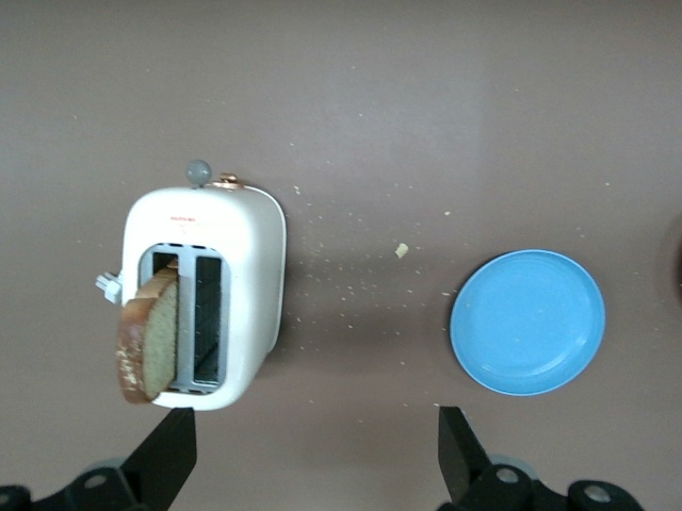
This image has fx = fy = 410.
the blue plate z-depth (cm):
54.8
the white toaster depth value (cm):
39.2
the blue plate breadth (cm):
19.9
